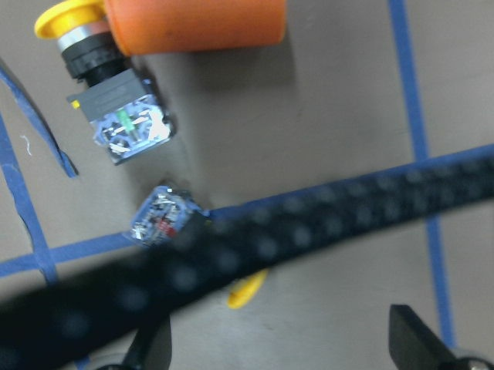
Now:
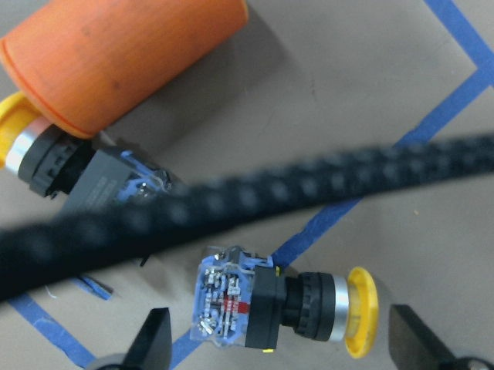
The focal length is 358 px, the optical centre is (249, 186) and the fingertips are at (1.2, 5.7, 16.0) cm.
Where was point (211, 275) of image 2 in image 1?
[160, 199]
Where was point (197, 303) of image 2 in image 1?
[139, 214]
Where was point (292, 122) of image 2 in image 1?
[273, 127]
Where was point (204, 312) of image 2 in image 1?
[142, 221]
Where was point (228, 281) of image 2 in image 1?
[170, 209]
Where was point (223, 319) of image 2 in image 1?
[153, 233]
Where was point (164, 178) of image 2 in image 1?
[163, 114]
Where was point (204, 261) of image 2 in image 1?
[159, 187]
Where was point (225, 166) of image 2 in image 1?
[210, 130]
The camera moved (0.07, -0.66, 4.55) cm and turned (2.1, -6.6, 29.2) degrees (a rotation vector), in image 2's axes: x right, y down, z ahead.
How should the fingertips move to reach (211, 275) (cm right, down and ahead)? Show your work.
Match in image 1: (160, 199)
Lens distortion: small
With the camera's turn undone = (160, 199) rotated by (-2.1, 6.6, -29.2) degrees = (221, 242)
Disparity in y = 242 - 275 = -33 px
Pixels from centre = 242 - 186 = 56 px
Depth = (focal length * move down - pixels from centre * move ahead) / disparity = (358 * (-0.66) - 56 * 4.55) / (-33) = (-236.28 - 254.8) / (-33) = -491.08 / (-33) = 14.9 cm
Right of the camera = (x - centre x) * depth / focal length = (211 - 249) * 14.9 / 358 = -1.6 cm
Down from the camera = (y - centre y) * depth / focal length = (275 - 186) * 14.9 / 358 = 3.7 cm
From the fingertips = (right, down, depth) - fingertips = (-1.6, 3.7, 14.9) - (1.2, 5.7, 16.0) = (-2.8, -2.0, -1.1) cm
Would the fingertips close on that exact spot? no
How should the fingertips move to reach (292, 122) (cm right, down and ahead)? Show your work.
Match in image 1: (273, 127)
Lens distortion: small
With the camera's turn undone = (273, 127) rotated by (-2.1, 6.6, -29.2) degrees = (284, 125)
Disparity in x = 284 - 292 = -8 px, too small to triangulate
Depth ≈ 16.8 cm
Right of the camera = (x - centre x) * depth / focal length = (292 - 249) * 16.8 / 358 = 2.0 cm
Down from the camera = (y - centre y) * depth / focal length = (122 - 186) * 16.8 / 358 = -3.0 cm
From the fingertips = (right, down, depth) - fingertips = (2.0, -3.0, 16.8) - (1.2, 5.7, 16.0) = (0.8, -8.7, 0.8) cm
Would the fingertips close on that exact spot? no
